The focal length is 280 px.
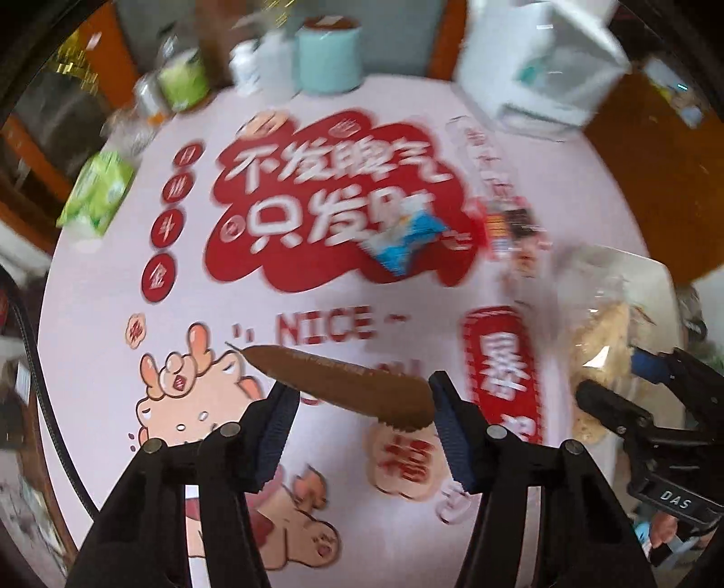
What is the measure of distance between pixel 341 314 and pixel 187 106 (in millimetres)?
460

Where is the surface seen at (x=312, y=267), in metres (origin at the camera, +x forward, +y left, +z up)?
(0.272, 0.047, 0.038)

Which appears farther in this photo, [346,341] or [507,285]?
[507,285]

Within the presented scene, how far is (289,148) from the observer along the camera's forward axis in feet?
1.053

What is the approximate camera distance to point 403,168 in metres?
0.322

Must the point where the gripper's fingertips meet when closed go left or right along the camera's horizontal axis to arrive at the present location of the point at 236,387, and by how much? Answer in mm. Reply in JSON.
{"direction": "left", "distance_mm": 113}

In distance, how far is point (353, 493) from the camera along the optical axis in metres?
0.212

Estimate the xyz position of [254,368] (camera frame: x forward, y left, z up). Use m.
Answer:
(0.239, 0.097, -0.057)

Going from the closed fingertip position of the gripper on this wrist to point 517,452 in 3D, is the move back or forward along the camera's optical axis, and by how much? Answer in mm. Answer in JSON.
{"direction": "back", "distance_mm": 70}

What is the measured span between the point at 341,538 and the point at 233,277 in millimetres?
282

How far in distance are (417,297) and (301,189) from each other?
0.182m

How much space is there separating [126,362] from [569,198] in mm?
674

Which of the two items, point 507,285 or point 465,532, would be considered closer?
point 465,532

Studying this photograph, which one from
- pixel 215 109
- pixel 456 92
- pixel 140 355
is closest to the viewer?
pixel 140 355

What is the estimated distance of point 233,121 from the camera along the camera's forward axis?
33.9cm

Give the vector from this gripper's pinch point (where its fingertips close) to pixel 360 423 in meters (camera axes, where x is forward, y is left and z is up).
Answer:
(0.102, -0.001, -0.069)

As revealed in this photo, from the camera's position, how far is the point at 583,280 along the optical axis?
22.3cm

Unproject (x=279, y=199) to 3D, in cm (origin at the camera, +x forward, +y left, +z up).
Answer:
(29.3, 9.2, 12.3)

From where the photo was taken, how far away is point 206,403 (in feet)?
0.737

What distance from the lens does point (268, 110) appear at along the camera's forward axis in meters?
0.349

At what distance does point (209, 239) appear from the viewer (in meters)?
0.274

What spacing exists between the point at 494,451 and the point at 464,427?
0.043ft

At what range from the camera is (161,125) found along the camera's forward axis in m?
0.335

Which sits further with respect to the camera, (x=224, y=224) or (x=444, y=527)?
(x=224, y=224)

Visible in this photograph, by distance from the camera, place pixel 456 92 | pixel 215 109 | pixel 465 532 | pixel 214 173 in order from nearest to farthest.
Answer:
pixel 465 532 < pixel 214 173 < pixel 215 109 < pixel 456 92

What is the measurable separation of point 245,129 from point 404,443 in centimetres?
45.8

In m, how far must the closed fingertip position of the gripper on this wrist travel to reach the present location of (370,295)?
0.145
